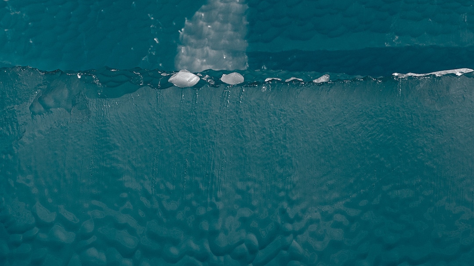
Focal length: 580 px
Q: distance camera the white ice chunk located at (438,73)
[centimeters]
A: 461.8 centimeters
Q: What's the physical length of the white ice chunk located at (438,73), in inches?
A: 25.2 inches
